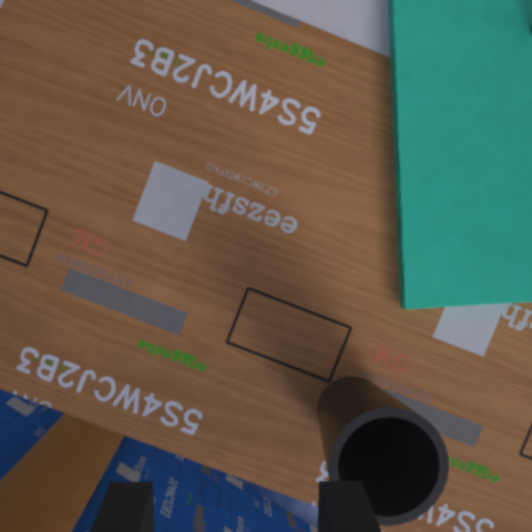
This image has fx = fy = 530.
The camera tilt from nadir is 5 deg.
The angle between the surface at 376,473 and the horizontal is 85 deg.
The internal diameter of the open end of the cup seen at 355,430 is 1.7 inches.
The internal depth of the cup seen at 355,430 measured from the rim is 2.6 inches.
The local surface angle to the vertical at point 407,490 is 4 deg.
